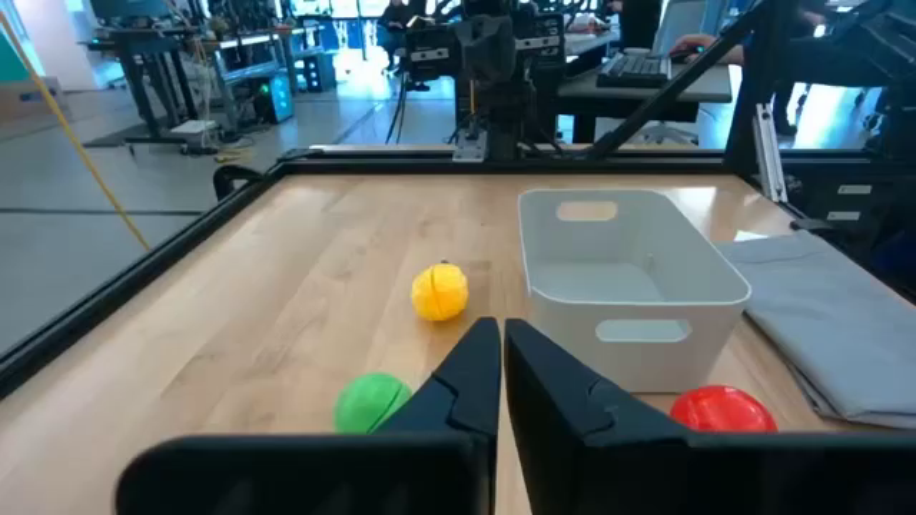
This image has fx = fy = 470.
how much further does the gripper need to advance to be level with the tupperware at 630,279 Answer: 12.4 inches
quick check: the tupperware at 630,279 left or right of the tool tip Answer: Right
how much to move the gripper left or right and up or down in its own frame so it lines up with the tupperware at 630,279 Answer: Right by 5.9 inches, down by 4.4 inches
